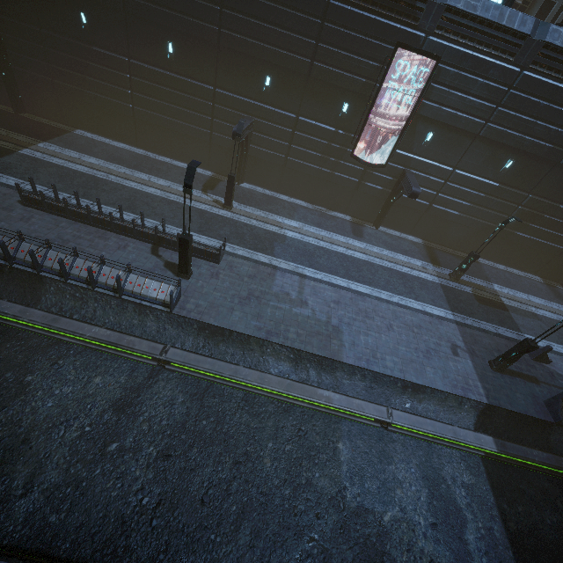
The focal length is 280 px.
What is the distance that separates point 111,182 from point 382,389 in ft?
67.5

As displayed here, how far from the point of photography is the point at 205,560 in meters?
8.23

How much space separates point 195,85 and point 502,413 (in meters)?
26.6

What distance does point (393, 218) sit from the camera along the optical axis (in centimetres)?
2378

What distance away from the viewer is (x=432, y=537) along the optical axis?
33.1ft

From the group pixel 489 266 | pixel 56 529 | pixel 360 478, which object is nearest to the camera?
pixel 56 529

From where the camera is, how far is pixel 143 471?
30.6 ft

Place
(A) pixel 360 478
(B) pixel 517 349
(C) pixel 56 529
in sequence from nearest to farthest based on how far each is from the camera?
(C) pixel 56 529
(A) pixel 360 478
(B) pixel 517 349

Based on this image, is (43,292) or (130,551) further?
(43,292)

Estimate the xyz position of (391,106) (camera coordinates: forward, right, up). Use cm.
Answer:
(1867, 732, 1164)

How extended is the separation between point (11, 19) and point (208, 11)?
1365 centimetres

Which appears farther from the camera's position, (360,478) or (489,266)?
(489,266)

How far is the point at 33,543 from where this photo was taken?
7.65m

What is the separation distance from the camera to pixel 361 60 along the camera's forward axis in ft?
56.5

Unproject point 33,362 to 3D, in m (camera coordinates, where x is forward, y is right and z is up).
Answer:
(10.79, -9.49, -3.12)

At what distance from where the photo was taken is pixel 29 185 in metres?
16.4

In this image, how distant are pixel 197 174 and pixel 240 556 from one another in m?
22.5

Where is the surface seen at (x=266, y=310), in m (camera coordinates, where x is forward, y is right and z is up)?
(14.19, -0.73, -1.49)

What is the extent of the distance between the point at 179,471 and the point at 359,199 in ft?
70.0

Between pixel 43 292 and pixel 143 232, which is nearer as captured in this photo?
pixel 43 292

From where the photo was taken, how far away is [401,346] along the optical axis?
584 inches

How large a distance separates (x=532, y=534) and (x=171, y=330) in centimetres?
1678

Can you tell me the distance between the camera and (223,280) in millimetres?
14930
